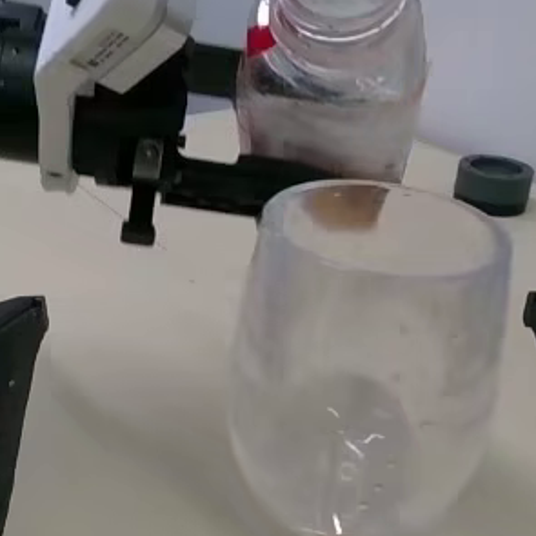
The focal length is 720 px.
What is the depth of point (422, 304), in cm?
16.6
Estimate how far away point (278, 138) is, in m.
0.258
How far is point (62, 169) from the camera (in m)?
0.264
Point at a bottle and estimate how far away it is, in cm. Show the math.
Position in the image: (331, 77)
Edge pixels: (247, 31), (425, 69)
Size in pixels = sqrt((425 - 247)^2 + (69 - 31)^2) = 182 px
Real size ≈ 6.2 cm
Distance from the camera = focal length * real size / size in pixels = 720 * 6.2 / 182 = 24.5 cm
